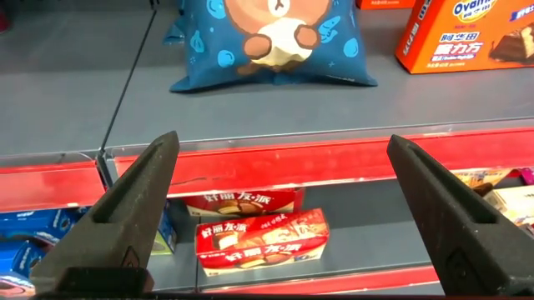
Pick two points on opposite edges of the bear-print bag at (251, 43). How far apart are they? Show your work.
True span ≈ 15.5 cm
Edge pixels: (185, 45), (361, 40)
Span in the image = √((361 - 185)² + (45 - 40)²) = 176 px
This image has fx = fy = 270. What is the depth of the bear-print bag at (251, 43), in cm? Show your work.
Distance from the camera = focal length × true span / span in the image = 270 × 15.5 / 176 = 23.8 cm
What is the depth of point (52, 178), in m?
0.218
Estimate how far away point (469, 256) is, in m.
0.072
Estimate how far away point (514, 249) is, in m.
0.067
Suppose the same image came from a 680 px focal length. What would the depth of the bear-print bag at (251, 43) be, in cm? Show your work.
Distance from the camera = focal length × true span / span in the image = 680 × 15.5 / 176 = 59.9 cm
